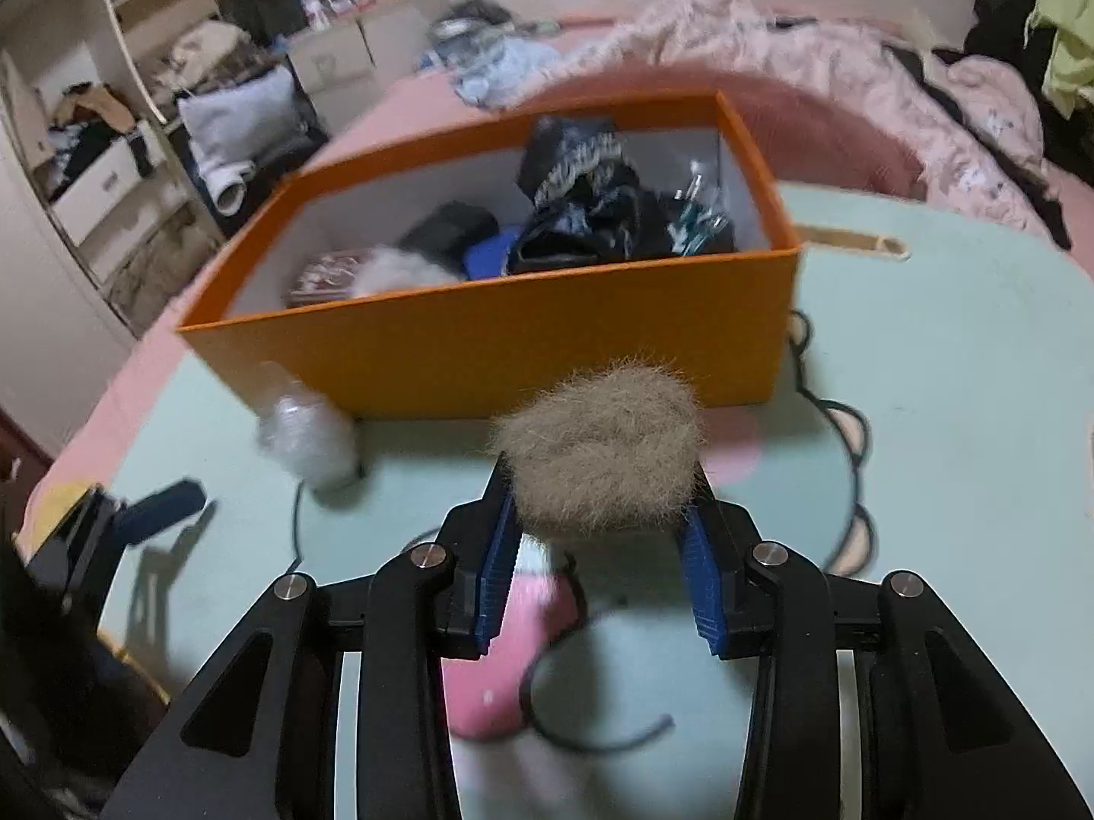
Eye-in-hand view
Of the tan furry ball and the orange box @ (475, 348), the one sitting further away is the orange box.
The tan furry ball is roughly 0.043 m across.
